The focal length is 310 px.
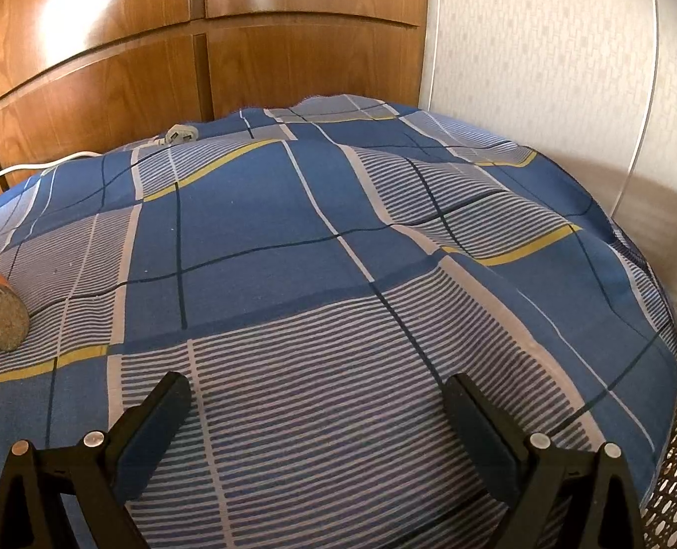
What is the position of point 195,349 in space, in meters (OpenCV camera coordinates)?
(-0.061, 0.032, 0.118)

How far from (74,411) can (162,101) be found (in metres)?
0.427

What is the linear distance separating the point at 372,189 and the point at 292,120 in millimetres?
227

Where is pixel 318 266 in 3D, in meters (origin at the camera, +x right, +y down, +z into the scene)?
(-0.011, -0.004, 0.163)

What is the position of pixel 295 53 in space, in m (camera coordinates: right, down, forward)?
(-0.059, -0.342, 0.379)

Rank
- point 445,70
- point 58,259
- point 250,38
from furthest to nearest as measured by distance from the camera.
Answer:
point 445,70, point 250,38, point 58,259

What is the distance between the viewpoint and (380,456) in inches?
3.59

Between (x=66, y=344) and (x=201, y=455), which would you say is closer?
(x=201, y=455)

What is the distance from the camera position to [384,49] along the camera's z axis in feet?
1.393

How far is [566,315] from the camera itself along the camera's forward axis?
14.0 centimetres

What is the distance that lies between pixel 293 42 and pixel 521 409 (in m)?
0.504

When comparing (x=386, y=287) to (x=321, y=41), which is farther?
(x=321, y=41)

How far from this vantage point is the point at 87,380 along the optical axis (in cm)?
9.7

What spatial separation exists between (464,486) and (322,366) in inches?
2.88

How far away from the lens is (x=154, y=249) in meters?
0.168

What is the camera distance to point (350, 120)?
372 mm

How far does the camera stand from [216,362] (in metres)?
0.115

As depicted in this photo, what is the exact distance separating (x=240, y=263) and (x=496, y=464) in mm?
150

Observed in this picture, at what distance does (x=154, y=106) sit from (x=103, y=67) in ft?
0.363

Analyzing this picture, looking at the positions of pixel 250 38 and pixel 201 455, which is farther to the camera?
pixel 250 38

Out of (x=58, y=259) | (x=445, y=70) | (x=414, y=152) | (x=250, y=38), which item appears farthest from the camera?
(x=445, y=70)

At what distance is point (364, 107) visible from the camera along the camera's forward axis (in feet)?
1.365

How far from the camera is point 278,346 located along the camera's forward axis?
12.4 centimetres
